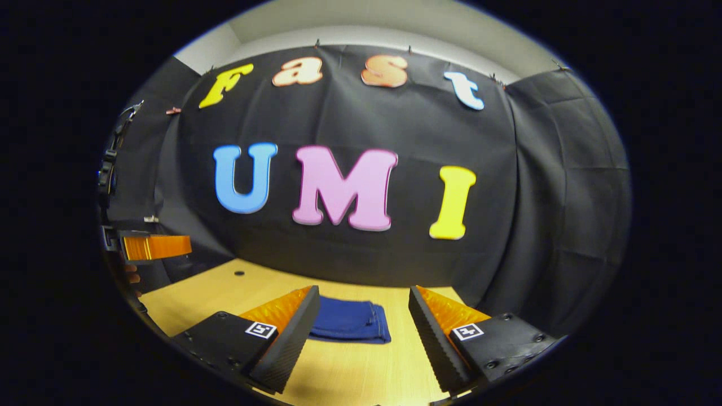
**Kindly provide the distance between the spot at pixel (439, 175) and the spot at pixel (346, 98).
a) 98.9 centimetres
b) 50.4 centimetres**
b

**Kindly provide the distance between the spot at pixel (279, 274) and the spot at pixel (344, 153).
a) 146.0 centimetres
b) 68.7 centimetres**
b

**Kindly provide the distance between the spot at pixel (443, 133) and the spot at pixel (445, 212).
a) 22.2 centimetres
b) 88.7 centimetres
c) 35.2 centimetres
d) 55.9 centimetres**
c

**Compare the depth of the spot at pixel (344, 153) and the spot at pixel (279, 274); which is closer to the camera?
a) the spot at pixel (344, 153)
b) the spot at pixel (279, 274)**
a

